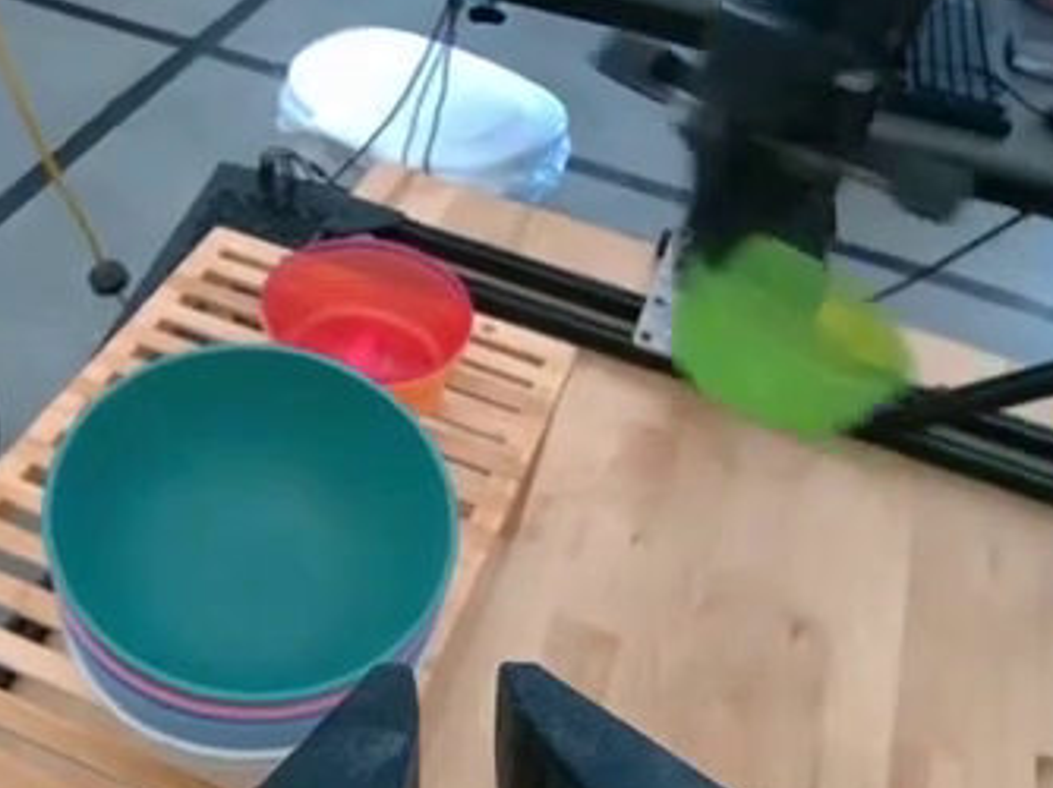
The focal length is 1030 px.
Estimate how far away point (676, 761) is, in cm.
7.7
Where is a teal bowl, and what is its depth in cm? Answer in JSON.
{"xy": [253, 521], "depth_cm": 42.6}
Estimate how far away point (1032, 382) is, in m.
0.773
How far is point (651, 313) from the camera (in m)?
0.906
